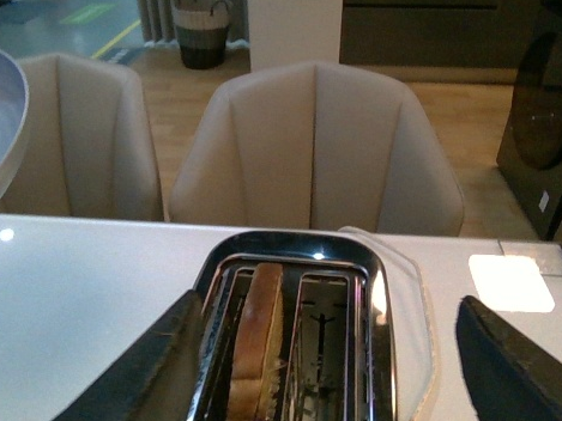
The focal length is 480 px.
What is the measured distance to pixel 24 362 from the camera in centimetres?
54.5

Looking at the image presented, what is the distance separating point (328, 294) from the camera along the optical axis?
39.3cm

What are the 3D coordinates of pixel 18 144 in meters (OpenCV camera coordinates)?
(-0.136, -0.034, 0.247)

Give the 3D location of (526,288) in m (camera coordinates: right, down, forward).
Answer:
(0.328, 0.105, 0.629)

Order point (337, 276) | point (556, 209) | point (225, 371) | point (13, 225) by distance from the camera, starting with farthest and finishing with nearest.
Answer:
point (556, 209), point (13, 225), point (337, 276), point (225, 371)

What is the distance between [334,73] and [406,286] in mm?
415

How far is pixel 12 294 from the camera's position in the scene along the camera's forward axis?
63.1cm

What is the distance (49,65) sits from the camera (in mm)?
918

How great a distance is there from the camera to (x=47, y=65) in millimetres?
917

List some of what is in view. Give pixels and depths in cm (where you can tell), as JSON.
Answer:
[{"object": "bread", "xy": [252, 354], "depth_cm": 28.9}, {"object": "basket", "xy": [200, 30]}]

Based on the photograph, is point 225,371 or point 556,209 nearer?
point 225,371

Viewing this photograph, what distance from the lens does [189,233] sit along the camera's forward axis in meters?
0.750

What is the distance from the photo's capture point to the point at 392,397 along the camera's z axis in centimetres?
29.7

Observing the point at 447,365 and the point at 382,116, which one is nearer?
the point at 447,365

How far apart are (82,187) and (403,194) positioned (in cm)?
62.4

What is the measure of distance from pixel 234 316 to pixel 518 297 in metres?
0.430

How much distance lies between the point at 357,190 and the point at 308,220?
0.109m

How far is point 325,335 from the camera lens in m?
0.418
